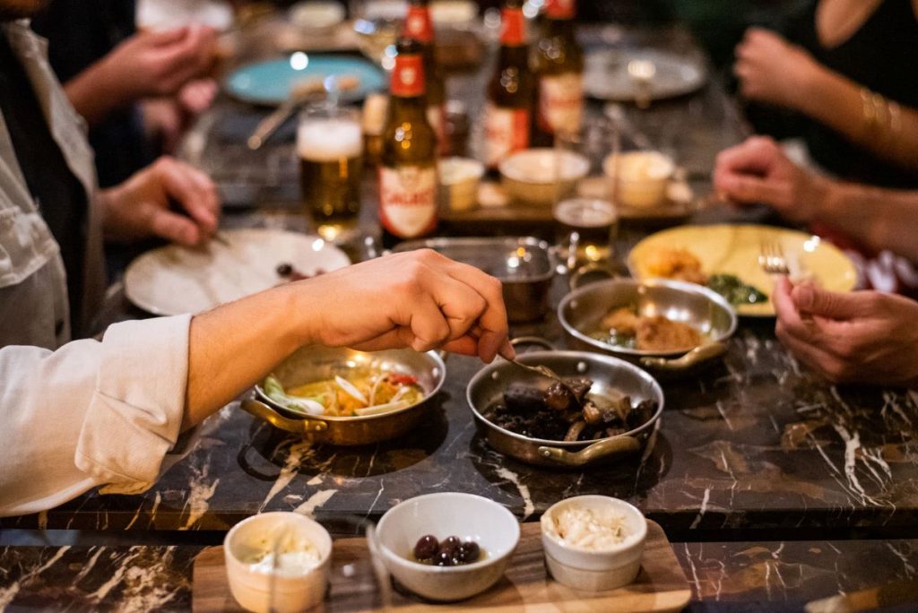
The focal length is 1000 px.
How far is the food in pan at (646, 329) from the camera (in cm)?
186.1
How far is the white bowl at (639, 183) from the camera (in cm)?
248.0
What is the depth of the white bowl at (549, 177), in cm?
249.0
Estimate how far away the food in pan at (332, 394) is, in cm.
164.1
